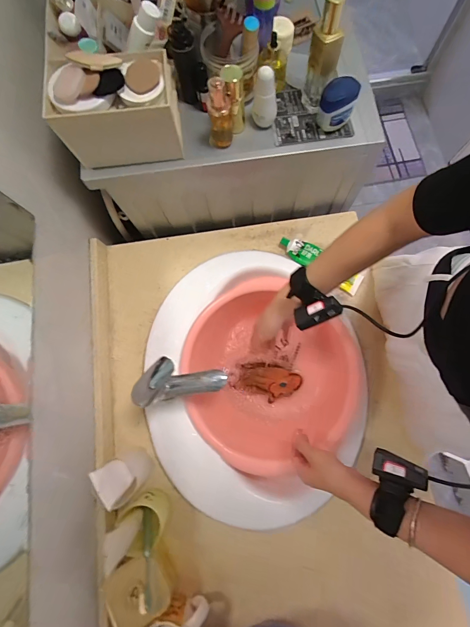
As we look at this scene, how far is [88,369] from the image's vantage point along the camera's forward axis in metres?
0.70

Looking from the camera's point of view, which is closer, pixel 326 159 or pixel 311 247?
pixel 326 159

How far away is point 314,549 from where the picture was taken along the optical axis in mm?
692

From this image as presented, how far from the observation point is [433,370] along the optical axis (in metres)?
0.45

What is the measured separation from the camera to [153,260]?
0.77 m

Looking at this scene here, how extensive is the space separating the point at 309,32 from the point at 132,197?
19.52 inches

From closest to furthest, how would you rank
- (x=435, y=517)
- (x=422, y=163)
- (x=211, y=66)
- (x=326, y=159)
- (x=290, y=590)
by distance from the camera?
(x=435, y=517), (x=211, y=66), (x=326, y=159), (x=290, y=590), (x=422, y=163)

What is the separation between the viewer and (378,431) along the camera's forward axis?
26.78 inches

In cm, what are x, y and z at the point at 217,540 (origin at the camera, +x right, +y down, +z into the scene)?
(-2.8, 42.5, 69.3)

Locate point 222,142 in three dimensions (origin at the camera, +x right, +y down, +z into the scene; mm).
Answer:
(-20, -319, 569)

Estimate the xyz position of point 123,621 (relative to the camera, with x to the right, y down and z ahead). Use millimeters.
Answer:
(-171, 475, 596)

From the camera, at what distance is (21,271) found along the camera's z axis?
78.4 centimetres

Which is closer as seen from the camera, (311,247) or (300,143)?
(300,143)

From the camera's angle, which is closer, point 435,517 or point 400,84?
point 435,517

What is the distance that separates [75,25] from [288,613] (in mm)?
1079

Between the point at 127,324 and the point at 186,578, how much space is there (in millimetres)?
489

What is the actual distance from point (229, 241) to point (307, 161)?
26.4 cm

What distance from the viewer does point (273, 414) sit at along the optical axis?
769 millimetres

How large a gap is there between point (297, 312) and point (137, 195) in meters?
0.40

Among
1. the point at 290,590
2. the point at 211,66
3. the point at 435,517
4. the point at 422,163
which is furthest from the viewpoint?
the point at 422,163

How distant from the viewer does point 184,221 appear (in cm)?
76.7

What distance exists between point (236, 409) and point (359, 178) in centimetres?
57.7

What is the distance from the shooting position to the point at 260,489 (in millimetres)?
686
